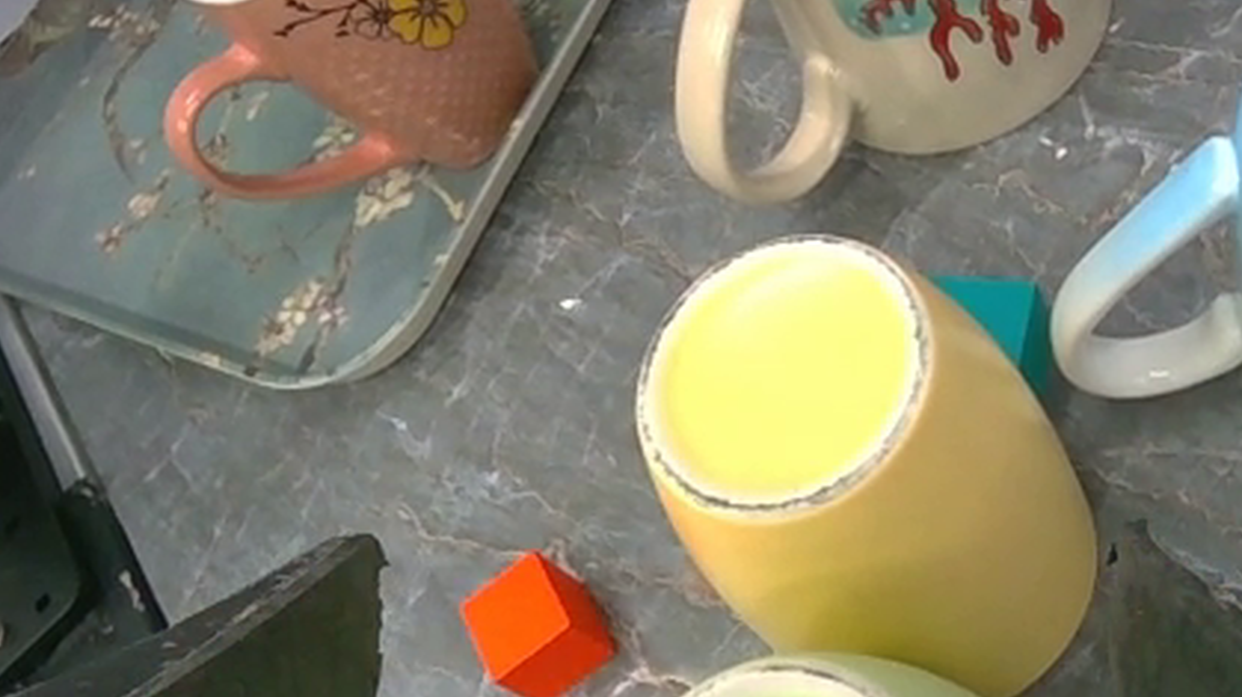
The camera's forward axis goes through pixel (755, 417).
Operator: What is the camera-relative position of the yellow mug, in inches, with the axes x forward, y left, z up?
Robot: (8.5, -0.8, -0.6)
